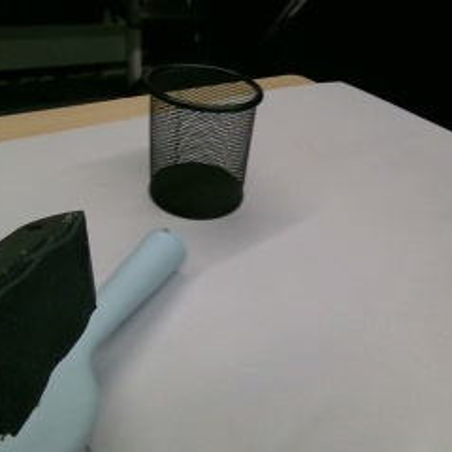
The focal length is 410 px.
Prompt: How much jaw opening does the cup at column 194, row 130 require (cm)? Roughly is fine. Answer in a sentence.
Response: A grasp on the cup at column 194, row 130 requires a jaw opening of about 7 centimetres.

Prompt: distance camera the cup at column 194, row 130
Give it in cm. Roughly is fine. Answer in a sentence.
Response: Measured from the camera, the cup at column 194, row 130 is 29 centimetres away.

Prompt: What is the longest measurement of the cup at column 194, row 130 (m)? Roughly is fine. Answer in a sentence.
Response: The estimate for the length of the cup at column 194, row 130 is 0.13 metres.

